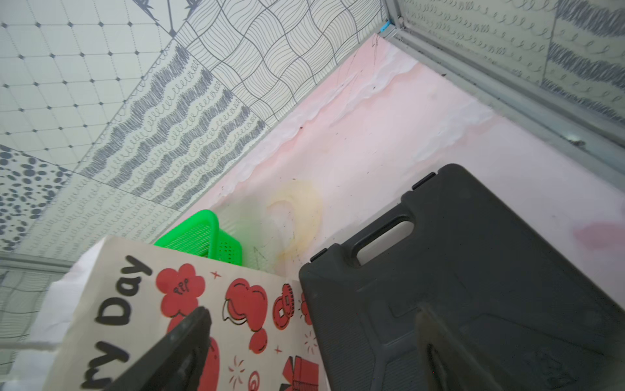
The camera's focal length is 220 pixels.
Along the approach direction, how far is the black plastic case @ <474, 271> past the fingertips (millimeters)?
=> 79 millimetres
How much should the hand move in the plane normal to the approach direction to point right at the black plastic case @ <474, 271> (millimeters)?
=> 142 millimetres to the right, then 55 millimetres down
